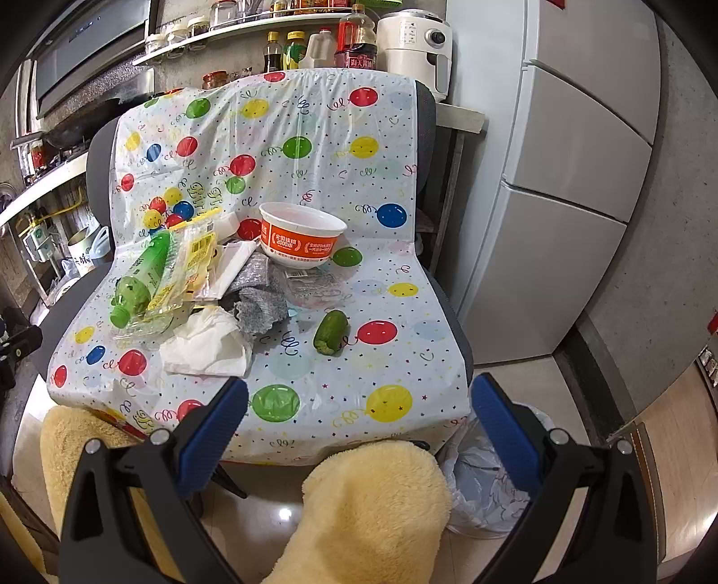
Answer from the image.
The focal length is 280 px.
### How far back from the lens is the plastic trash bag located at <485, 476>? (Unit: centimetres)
Depth: 44.8 cm.

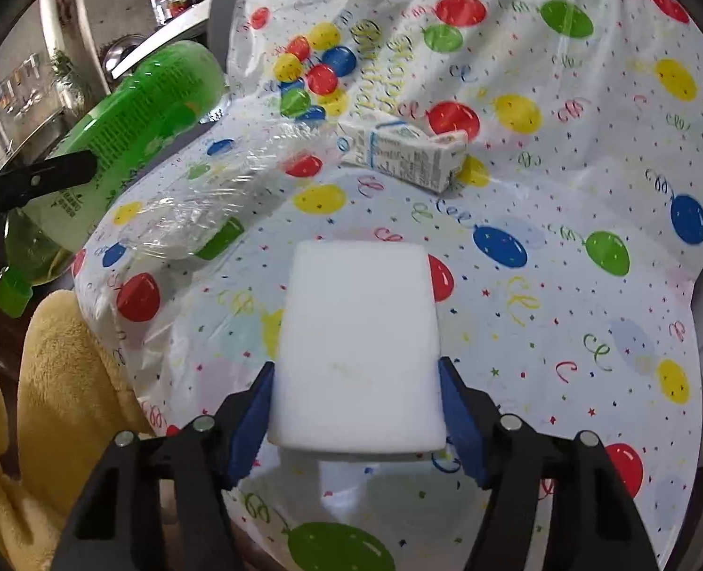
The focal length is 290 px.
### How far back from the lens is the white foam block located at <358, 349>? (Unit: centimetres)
Depth: 11.5 cm.

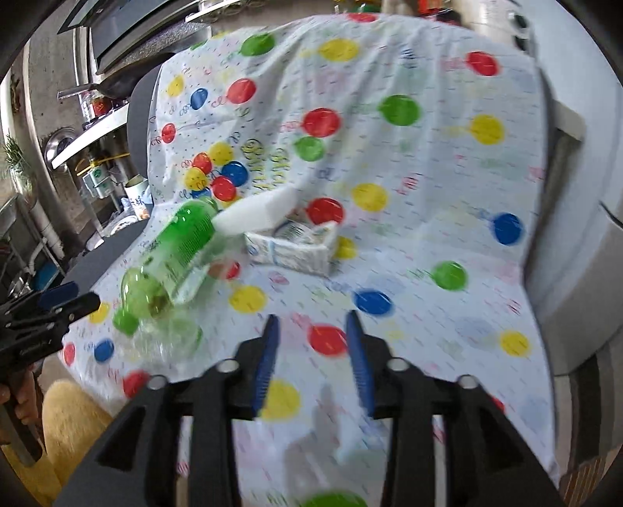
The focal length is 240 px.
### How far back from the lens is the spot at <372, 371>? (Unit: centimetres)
Depth: 7.7 cm.

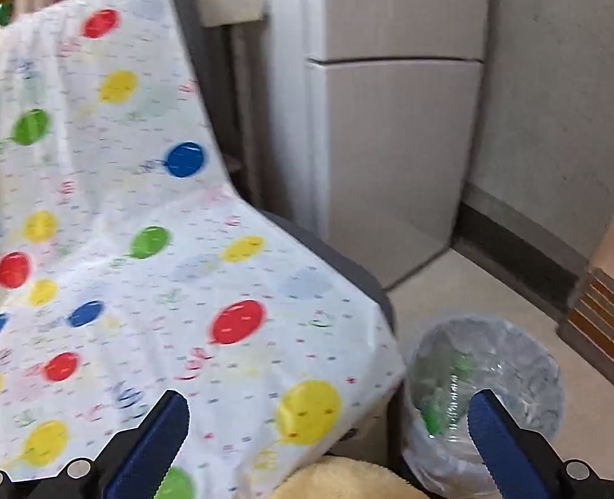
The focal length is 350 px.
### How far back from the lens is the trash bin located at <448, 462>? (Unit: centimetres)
Depth: 33.8 cm.

